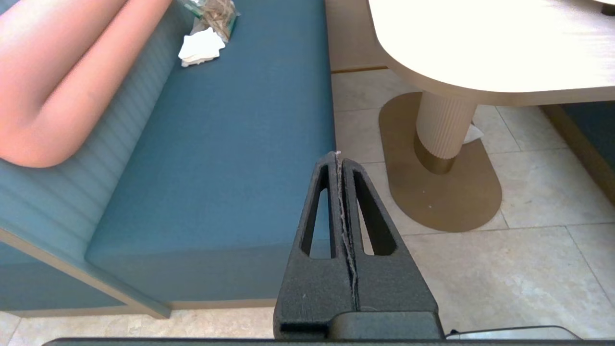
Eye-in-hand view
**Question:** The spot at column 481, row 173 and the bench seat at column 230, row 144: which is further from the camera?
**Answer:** The spot at column 481, row 173

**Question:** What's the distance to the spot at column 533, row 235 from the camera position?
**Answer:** 101.4 centimetres

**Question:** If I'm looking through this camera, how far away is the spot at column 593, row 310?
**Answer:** 86.5 centimetres

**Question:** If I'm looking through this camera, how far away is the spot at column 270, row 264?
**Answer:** 63.1 centimetres

